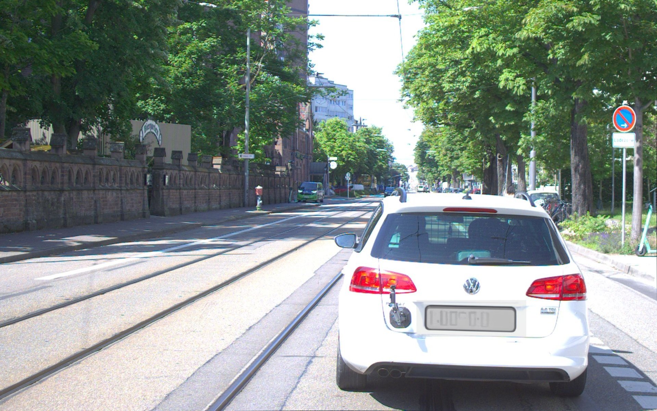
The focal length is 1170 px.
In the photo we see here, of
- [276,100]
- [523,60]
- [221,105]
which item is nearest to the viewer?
[523,60]

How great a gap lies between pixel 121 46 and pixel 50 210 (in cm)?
1385

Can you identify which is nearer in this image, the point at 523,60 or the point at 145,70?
the point at 523,60

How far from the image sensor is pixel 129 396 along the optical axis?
8.42 m

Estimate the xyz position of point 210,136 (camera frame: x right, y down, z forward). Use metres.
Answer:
(-7.14, -3.96, 72.08)

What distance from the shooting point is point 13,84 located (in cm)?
3884

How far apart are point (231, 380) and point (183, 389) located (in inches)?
23.7

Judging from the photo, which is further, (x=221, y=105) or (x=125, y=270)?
(x=221, y=105)

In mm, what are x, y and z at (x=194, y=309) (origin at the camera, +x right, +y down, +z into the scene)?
(-1604, 1304, 14265)

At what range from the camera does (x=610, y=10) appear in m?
26.3

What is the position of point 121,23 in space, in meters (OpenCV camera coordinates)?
(-8.31, -7.16, 47.60)

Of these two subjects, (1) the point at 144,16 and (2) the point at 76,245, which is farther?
(1) the point at 144,16

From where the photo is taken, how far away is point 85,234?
33.1 m

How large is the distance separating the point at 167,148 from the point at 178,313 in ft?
121

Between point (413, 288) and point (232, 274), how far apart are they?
1281 centimetres

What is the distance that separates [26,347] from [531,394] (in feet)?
18.2

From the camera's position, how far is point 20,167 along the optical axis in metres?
31.8

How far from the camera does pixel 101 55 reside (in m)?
44.6

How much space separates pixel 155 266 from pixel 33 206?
1213 cm

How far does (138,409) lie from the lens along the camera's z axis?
7.91 m

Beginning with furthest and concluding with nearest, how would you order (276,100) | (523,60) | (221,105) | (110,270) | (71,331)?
(276,100), (221,105), (523,60), (110,270), (71,331)

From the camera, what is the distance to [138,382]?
902cm

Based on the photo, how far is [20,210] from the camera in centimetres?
3147
